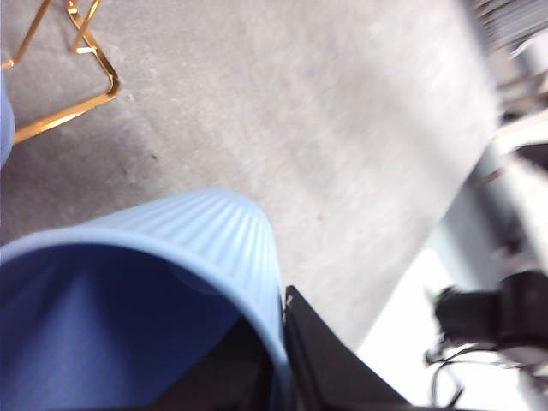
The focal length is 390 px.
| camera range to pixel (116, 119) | 26.6 centimeters |
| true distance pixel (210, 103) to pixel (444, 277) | 36.4 centimeters |
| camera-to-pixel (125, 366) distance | 13.4 centimeters |
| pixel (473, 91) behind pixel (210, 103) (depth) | 31.8 centimeters |
